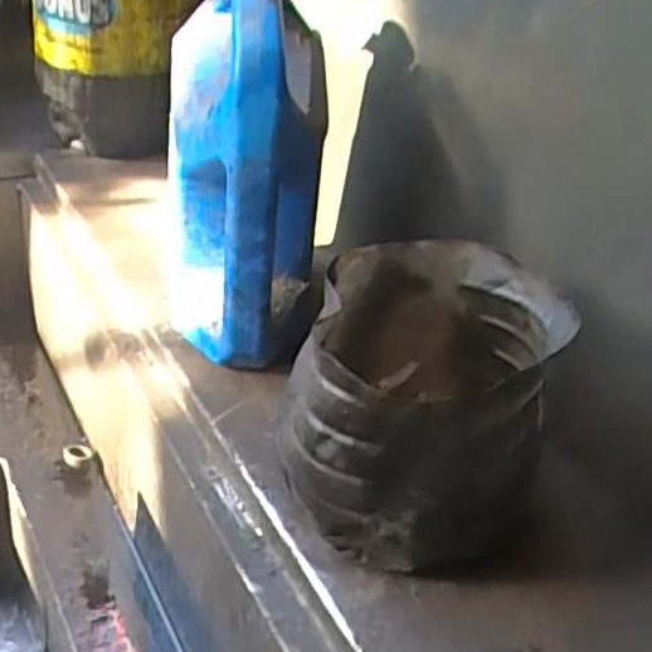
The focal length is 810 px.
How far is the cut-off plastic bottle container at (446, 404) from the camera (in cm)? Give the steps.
Edges: (472, 241), (374, 568)
Real size ≈ 22.3 cm
Size in the image = √((472 - 374)² + (568 - 241)²) = 341 px
Distance from the camera = focal length × real size / size in the image = 810 × 22.3 / 341 = 53.0 cm
